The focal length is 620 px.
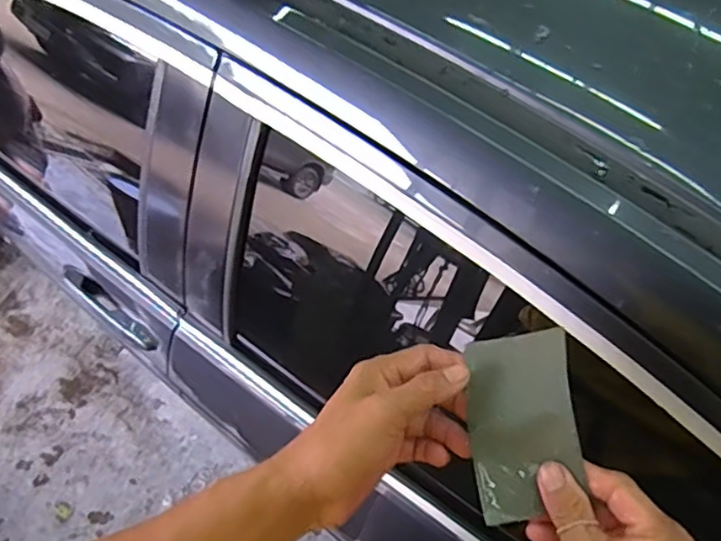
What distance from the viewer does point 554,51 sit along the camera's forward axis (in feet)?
1.77

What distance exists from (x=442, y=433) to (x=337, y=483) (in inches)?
3.50

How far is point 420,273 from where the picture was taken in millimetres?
1883

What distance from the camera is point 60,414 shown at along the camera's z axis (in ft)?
6.51

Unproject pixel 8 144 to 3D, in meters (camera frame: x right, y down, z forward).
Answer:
(-1.112, -0.401, 2.083)

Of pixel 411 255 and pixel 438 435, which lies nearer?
pixel 438 435

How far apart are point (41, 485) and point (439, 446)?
72.45 inches

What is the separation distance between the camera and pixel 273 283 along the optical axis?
6.793ft

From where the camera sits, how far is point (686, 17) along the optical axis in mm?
536

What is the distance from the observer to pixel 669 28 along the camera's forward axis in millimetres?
530

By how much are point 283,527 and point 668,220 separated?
1.195 feet

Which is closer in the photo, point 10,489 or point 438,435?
point 438,435

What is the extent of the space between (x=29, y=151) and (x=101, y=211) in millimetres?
572

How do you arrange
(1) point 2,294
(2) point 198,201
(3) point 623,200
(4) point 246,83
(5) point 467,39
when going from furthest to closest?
(1) point 2,294
(2) point 198,201
(4) point 246,83
(5) point 467,39
(3) point 623,200

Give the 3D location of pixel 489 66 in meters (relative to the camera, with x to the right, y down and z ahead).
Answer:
(0.115, -0.182, 0.547)

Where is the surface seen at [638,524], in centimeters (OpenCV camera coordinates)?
(15.8, 14.5, 34.2)

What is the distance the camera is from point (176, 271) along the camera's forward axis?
923 millimetres

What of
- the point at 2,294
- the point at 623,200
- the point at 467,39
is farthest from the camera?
the point at 2,294

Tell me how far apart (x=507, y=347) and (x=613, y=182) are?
183 millimetres

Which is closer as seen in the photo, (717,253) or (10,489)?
(717,253)

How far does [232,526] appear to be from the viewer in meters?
0.37

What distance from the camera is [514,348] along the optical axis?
0.40 metres

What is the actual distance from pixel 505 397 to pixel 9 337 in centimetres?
214.6
